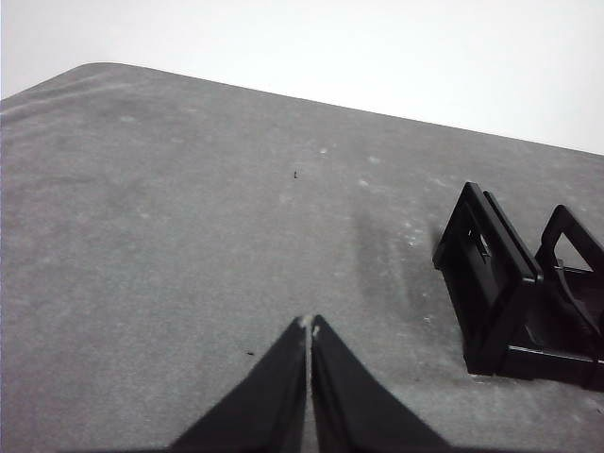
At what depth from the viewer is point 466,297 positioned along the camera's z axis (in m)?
0.310

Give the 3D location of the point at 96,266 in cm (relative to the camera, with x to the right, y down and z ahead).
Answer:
(-14.7, 2.7, 29.8)

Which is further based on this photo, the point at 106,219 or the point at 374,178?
the point at 374,178

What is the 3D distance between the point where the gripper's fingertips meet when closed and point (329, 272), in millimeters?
213

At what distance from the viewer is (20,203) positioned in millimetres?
343

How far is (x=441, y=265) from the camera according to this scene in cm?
36.2

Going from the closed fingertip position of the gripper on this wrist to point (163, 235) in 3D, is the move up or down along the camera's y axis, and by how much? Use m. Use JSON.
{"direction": "up", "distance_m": 0.023}

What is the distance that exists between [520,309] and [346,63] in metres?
0.518

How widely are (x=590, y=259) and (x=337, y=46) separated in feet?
1.599

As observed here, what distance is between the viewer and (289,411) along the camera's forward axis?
86mm

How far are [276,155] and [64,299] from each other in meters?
0.287

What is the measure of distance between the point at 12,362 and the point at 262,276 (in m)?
0.156

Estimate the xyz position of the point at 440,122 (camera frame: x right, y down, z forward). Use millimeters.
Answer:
(214, -172, 701)

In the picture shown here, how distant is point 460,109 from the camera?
687 millimetres

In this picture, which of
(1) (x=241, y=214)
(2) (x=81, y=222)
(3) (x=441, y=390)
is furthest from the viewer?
(1) (x=241, y=214)

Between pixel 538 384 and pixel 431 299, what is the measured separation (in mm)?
88

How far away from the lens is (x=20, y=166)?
0.388 metres

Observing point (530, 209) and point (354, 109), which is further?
point (354, 109)

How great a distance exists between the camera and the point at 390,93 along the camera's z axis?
0.682 m

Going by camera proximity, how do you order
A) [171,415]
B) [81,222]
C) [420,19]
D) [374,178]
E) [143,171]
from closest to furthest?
[171,415] < [81,222] < [143,171] < [374,178] < [420,19]

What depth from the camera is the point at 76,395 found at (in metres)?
0.218

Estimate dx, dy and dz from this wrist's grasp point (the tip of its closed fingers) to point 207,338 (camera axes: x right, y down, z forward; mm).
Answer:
(-63, 38, 139)

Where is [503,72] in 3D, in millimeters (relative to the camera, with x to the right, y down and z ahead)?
(294, -235, 652)

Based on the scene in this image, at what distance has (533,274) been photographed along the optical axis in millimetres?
236

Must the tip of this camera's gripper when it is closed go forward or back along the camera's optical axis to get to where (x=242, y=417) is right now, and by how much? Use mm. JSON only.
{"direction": "back", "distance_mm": 48}

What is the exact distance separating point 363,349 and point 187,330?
11.2 cm

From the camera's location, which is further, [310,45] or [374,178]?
[310,45]
